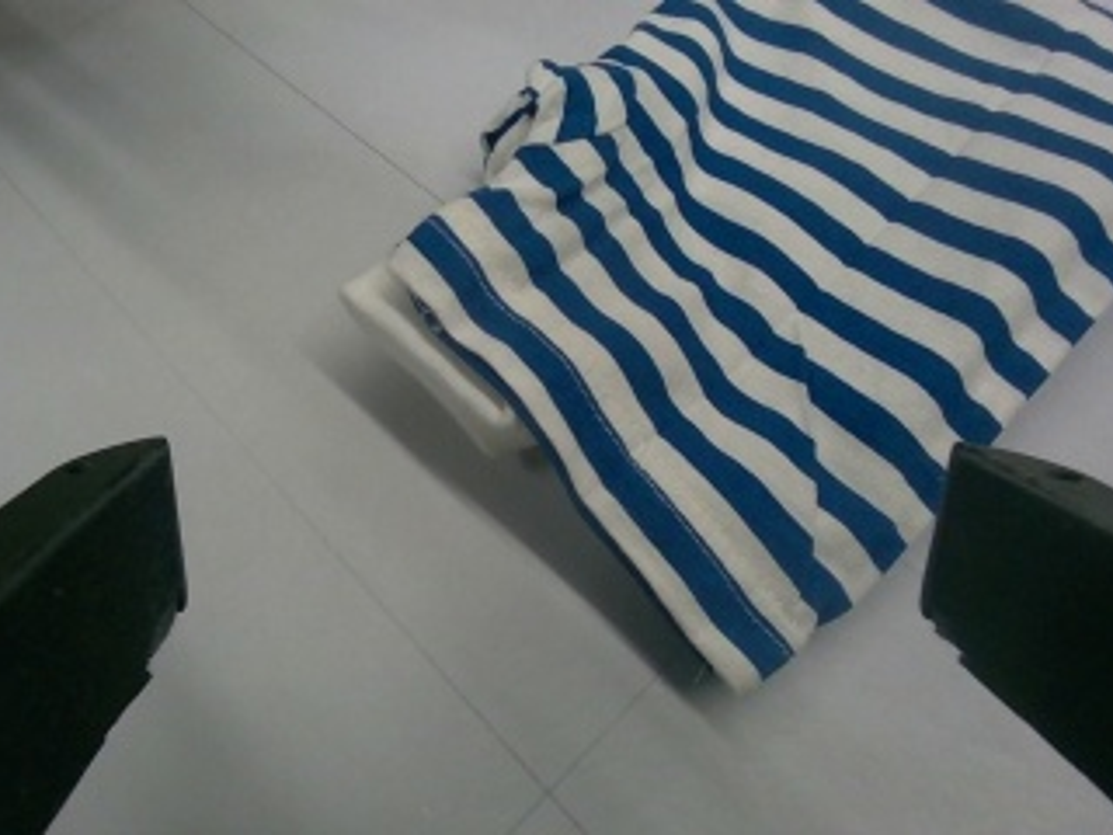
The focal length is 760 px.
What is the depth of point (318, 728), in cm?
16.5
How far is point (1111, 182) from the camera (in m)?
0.18
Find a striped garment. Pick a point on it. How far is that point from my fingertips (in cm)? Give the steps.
Where the fingertips would meet: at (538, 460), depth ≈ 11.2 cm
Striped garment: at (822, 297), depth ≈ 18.3 cm
Forward = object depth - fingertip depth = 18.3 - 11.2 = 7.1 cm
Right of the fingertips ≈ 7.5 cm
Down from the fingertips ≈ -3.5 cm
Total distance = √(forward² + right² + down²) = √(7.1² + 7.5² + (-3.5)²) = 10.9 cm
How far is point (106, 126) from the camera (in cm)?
25.7
